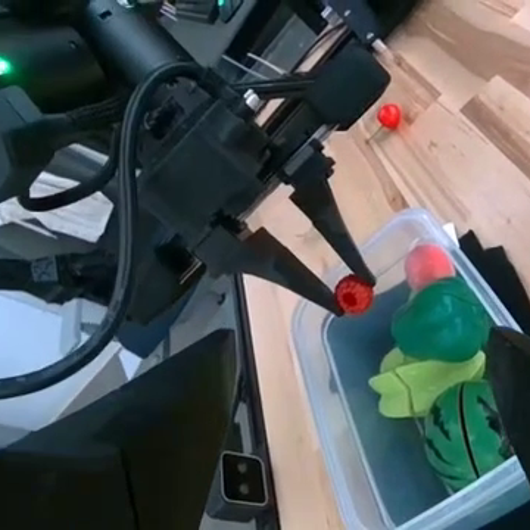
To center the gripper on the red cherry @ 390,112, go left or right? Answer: Right.
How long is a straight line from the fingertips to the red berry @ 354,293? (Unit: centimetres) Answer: 16.4 centimeters.
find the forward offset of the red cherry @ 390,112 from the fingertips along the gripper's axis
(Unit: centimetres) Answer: 41.6 centimeters.
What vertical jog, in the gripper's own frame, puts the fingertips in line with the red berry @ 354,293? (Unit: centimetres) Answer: 5.5 centimeters down.
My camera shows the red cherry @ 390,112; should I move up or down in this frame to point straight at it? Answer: Up.
